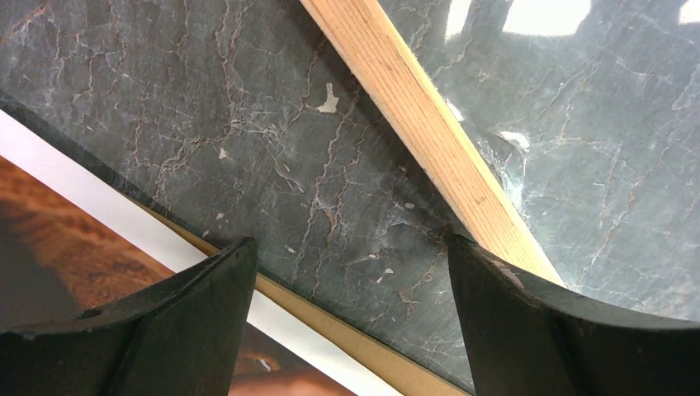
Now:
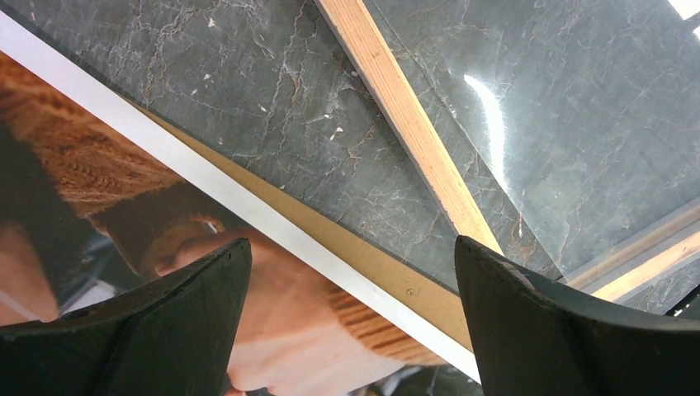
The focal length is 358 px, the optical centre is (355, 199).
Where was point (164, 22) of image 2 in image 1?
[165, 156]
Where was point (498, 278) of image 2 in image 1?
on the gripper
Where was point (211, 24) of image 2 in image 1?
[223, 155]
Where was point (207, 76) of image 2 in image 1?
[220, 215]
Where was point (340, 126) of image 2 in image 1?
[390, 267]
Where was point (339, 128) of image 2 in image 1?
[389, 269]
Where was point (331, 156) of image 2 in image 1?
[378, 301]
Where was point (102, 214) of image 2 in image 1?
hidden
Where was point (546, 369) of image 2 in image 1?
on the gripper
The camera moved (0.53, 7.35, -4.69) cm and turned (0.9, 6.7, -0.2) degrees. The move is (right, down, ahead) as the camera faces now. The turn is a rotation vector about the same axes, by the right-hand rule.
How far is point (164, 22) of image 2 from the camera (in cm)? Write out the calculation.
In image 1: (165, 156)
Lens distortion: small
Corrected for the turn = (165, 156) rotated by (-0.9, -6.7, 0.2) degrees = (108, 158)
Parallax in y = 158 - 22 = 136 px
Pixels from centre = 158 - 199 = -41 px
Depth = (focal length * move down - pixels from centre * move ahead) / parallax = (358 * 7.35 - (-41) * (-4.69)) / 136 = (2631.3 - 192.29) / 136 = 2439.01 / 136 = 17.9 cm
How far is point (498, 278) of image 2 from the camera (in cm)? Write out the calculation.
In image 1: it moves with the camera, so can't triangulate
Depth ~ 10.2 cm
